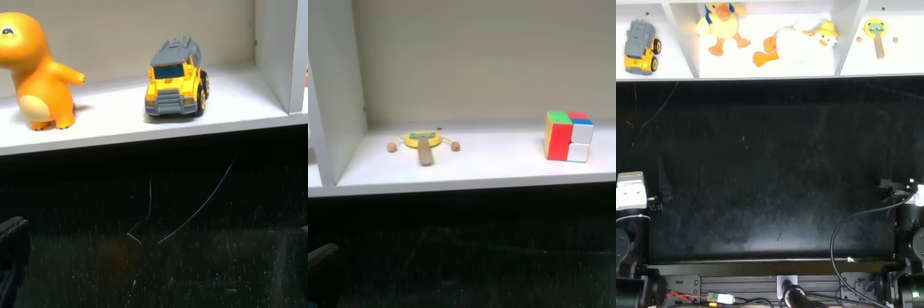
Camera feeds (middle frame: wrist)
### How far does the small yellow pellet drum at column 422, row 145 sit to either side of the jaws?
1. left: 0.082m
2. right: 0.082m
1

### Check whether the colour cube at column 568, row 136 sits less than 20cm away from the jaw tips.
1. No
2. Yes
1

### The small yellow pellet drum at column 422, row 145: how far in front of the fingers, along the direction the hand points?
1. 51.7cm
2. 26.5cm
2

